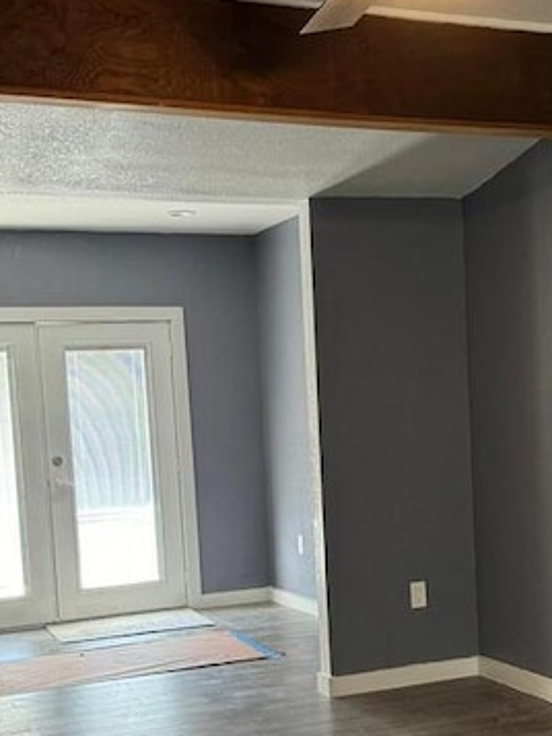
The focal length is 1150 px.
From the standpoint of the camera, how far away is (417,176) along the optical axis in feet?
16.6

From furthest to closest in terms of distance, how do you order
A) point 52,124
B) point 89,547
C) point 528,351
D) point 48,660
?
point 89,547 → point 48,660 → point 528,351 → point 52,124

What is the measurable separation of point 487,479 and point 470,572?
1.53ft

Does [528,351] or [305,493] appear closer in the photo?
[528,351]

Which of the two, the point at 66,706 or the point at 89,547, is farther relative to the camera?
the point at 89,547

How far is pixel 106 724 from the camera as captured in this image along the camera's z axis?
192 inches

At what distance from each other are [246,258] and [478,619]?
3.46 meters

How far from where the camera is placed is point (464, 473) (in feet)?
17.7

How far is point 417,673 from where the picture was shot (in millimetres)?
5240

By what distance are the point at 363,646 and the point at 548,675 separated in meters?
0.87

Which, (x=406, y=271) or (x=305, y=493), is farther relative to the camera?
(x=305, y=493)

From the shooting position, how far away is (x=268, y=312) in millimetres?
7799

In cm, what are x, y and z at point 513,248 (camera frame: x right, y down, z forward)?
(104, -51, 502)

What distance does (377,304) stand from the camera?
5289 mm

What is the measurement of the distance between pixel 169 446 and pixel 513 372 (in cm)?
323

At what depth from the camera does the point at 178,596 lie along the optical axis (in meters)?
7.70

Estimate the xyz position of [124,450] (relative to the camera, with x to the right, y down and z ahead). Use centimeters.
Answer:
(-99, 55, 763)

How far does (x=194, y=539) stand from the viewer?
25.3ft

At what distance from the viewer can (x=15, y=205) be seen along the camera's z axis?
6736mm

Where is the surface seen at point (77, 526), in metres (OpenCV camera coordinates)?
(-1.28, 1.04, 7.47)

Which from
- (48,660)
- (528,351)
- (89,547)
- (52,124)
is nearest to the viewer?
(52,124)

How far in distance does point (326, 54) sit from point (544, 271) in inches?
63.9

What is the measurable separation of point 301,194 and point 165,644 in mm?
2809
